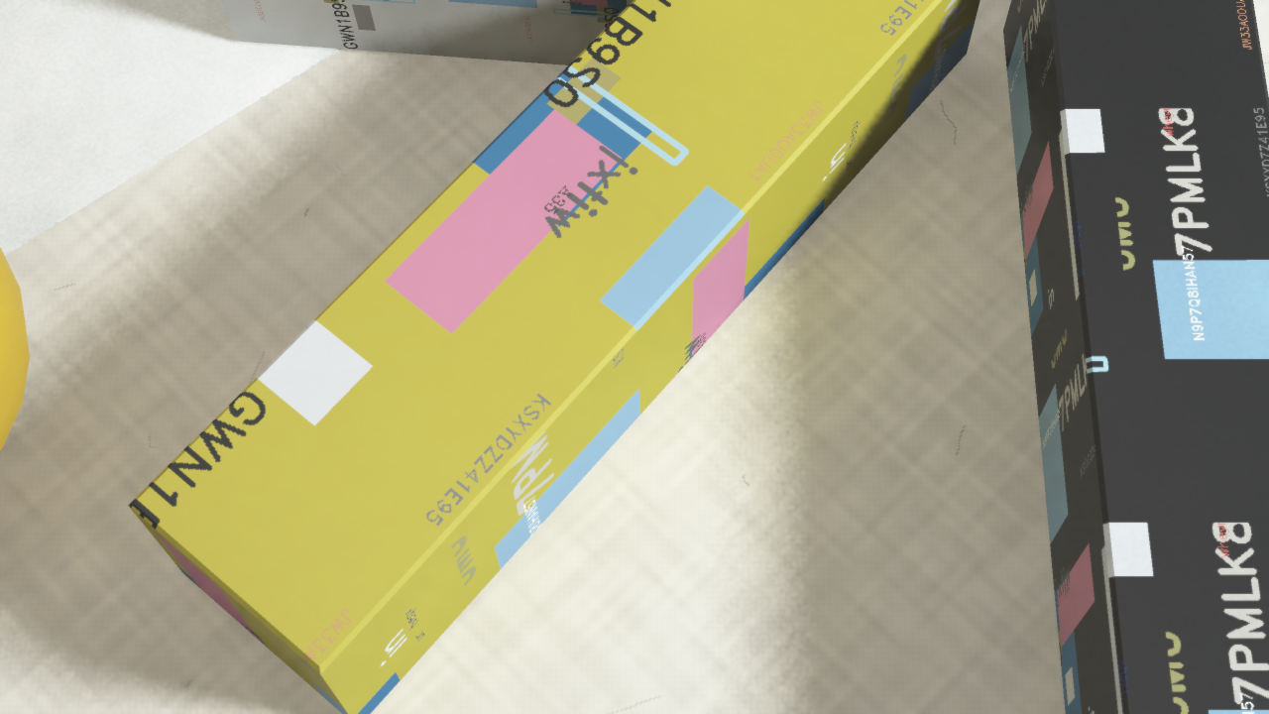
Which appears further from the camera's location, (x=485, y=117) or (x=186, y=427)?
(x=485, y=117)

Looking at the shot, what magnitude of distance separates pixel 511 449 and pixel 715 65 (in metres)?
0.084

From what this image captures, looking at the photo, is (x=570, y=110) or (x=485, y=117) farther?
(x=485, y=117)

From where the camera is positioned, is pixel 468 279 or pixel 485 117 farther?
pixel 485 117

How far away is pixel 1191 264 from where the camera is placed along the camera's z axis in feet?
1.033

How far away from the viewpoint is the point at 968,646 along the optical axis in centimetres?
33.2

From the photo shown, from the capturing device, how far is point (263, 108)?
1.255ft

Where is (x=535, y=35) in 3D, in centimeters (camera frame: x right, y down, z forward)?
(-2.0, -6.6, 37.5)

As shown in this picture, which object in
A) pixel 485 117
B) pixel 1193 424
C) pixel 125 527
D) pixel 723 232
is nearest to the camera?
pixel 1193 424

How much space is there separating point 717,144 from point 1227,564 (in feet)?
0.375

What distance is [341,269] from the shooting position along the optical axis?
1.203 feet

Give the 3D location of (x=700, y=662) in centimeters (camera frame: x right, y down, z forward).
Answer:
(1.2, 5.6, 33.2)

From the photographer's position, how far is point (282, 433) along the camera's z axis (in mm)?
310

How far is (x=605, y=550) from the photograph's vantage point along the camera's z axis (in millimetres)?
341

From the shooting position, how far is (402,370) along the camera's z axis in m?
0.314

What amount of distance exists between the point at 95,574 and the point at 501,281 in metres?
0.096

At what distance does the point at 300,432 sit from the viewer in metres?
0.310

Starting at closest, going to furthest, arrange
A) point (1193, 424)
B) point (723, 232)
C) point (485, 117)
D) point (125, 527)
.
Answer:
1. point (1193, 424)
2. point (723, 232)
3. point (125, 527)
4. point (485, 117)

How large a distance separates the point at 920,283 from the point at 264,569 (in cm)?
14.2

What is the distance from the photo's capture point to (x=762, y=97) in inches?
13.19

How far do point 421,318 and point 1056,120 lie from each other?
0.120m

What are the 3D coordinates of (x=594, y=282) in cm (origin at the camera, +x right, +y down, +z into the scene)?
(-0.7, -1.3, 32.0)

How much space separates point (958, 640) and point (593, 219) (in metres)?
0.101
